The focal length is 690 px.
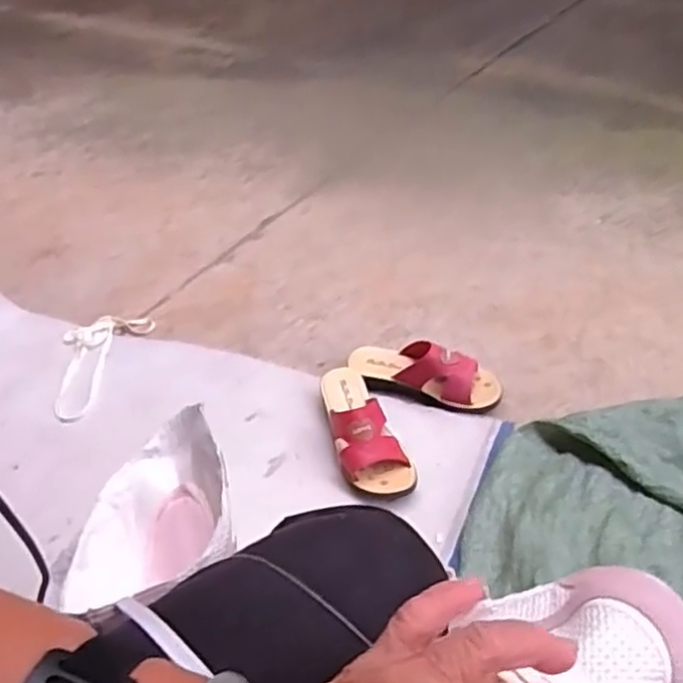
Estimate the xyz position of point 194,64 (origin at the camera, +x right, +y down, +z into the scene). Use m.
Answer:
(-0.476, -0.899, 2.243)

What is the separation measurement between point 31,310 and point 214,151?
604 millimetres

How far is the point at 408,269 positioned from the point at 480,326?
0.198 meters

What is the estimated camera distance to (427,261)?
4.187 feet

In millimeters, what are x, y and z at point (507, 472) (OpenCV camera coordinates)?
(214, 169, 894)

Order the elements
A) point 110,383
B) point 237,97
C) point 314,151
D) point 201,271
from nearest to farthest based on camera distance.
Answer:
point 110,383 < point 201,271 < point 314,151 < point 237,97

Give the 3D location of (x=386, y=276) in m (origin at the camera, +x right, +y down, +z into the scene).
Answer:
(0.083, -0.119, 1.261)

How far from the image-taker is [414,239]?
1.329 meters

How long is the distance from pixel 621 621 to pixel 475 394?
0.686 meters

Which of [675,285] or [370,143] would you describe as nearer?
[675,285]

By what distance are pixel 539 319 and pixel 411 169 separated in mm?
592

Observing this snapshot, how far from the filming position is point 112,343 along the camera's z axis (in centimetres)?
119.7

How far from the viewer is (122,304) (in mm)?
1271

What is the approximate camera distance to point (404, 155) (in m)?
1.628

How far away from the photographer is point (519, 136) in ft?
5.366

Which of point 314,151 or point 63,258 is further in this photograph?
point 314,151

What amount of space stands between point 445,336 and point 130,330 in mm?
551

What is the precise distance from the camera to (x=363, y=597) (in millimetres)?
353

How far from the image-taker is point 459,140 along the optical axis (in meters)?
1.731

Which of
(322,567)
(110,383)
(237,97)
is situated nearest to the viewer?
(322,567)

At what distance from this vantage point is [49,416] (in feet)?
3.555

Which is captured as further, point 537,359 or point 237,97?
point 237,97

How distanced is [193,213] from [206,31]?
4.772 ft
